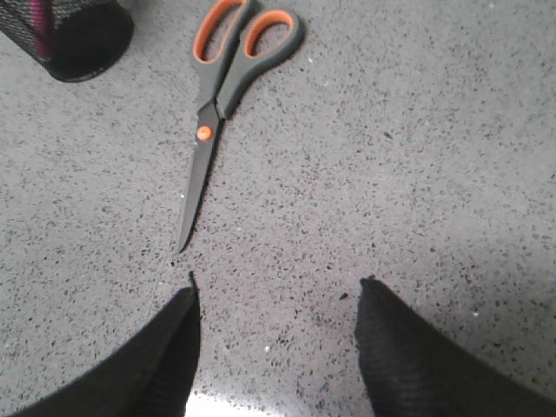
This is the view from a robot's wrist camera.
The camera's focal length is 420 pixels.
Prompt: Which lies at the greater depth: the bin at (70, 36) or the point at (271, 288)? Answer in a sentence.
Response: As for the bin at (70, 36) and the point at (271, 288), the farther away is the bin at (70, 36).

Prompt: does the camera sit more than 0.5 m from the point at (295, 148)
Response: No.

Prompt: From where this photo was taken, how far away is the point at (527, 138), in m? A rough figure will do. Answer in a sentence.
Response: The distance from the camera to the point at (527, 138) is 0.24 m.

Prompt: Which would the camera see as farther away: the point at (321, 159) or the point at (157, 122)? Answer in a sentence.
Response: As for the point at (321, 159) and the point at (157, 122), the farther away is the point at (157, 122).

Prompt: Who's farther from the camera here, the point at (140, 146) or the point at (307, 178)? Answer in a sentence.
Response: Comparing the point at (307, 178) and the point at (140, 146), the more distant object is the point at (140, 146).

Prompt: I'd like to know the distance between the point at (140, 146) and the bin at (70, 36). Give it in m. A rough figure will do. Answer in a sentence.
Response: Between the point at (140, 146) and the bin at (70, 36), the distance is 0.10 m.

